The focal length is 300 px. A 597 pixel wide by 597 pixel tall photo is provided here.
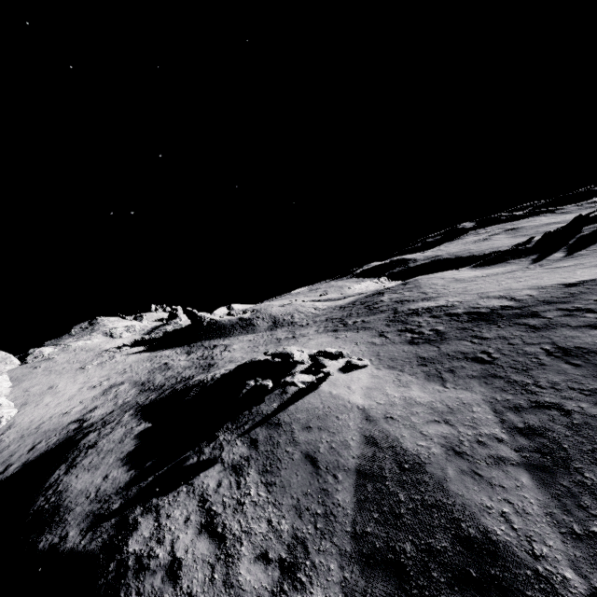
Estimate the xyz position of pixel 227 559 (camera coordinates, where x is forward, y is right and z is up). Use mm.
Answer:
(6789, -1623, -5930)

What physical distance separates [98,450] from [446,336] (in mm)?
17495

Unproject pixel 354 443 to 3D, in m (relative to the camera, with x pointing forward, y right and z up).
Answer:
(9.29, 1.76, -4.51)

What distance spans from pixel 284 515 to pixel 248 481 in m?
1.70

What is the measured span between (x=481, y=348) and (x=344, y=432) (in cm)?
717

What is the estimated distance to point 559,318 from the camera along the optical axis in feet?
42.3

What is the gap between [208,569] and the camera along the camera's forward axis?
6.62 m

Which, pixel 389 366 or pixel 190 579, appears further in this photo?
pixel 389 366

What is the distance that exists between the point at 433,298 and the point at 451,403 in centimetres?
1605

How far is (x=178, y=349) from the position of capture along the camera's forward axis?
1641 inches

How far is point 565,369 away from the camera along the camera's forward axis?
31.0 ft

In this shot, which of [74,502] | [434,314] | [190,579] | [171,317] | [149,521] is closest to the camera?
[190,579]

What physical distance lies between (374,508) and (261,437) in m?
4.80

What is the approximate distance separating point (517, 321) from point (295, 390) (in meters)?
10.9

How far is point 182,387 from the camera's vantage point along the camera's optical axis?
18.8 metres

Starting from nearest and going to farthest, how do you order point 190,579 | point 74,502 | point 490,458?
point 190,579
point 490,458
point 74,502

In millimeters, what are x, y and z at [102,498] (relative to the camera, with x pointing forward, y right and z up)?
(9695, -6378, -6499)

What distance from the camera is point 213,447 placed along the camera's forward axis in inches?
422

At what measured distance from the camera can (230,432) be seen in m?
11.5

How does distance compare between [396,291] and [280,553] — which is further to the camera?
[396,291]

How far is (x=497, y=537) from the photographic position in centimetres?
568

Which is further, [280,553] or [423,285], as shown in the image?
[423,285]

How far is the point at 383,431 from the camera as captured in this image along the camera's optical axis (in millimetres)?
9297
